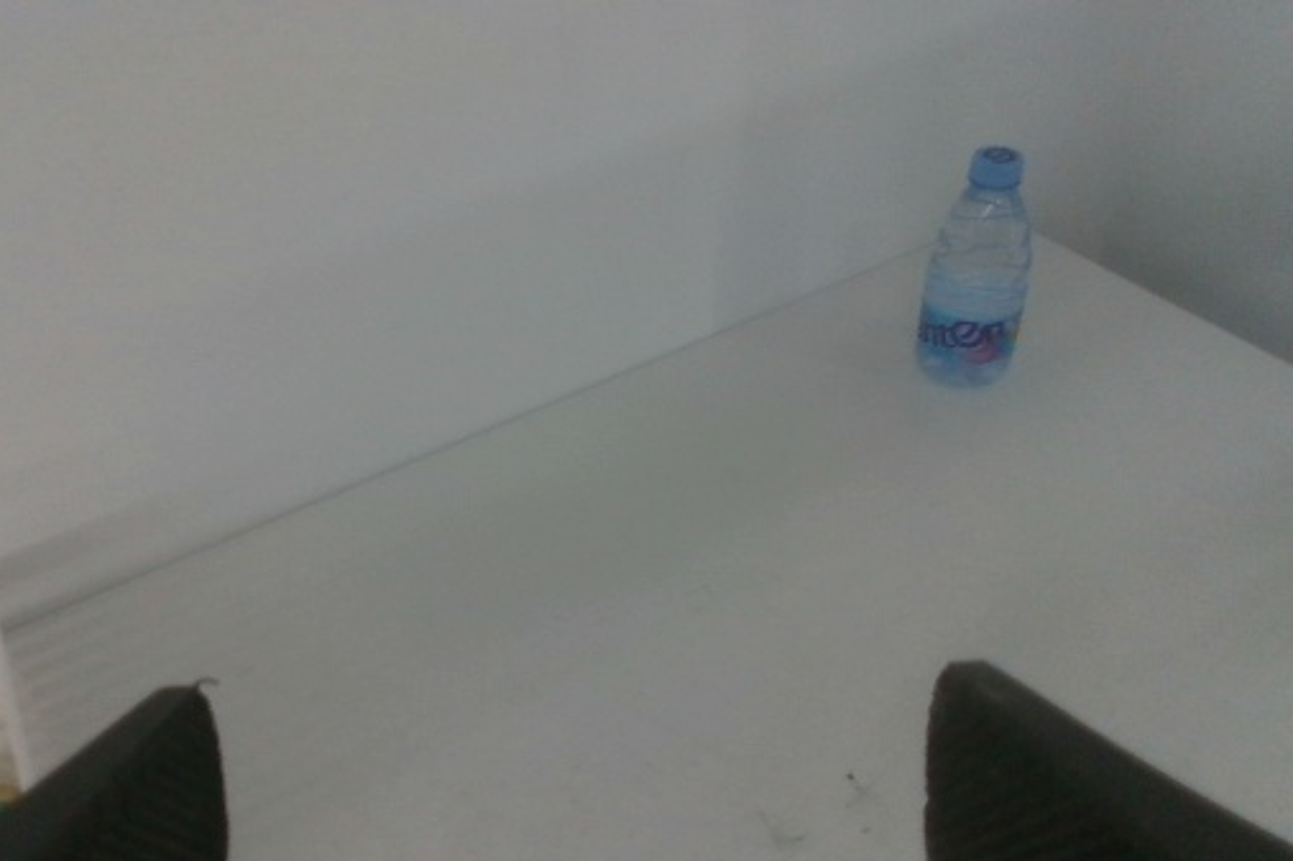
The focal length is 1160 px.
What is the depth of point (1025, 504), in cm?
69.4
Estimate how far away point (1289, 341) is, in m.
0.966
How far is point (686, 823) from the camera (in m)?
0.566
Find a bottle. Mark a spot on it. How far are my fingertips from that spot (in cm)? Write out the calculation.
Where the fingertips would meet: at (579, 760), depth ≈ 11.9 cm
Bottle: at (974, 297), depth ≈ 75.0 cm
Forward = object depth − fingertip depth = 75.0 − 11.9 = 63.1 cm
Right of the fingertips ≈ 27.6 cm
Down from the fingertips ≈ -13.6 cm
Distance = √(forward² + right² + down²) = √(63.1² + 27.6² + (-13.6)²) = 70.2 cm
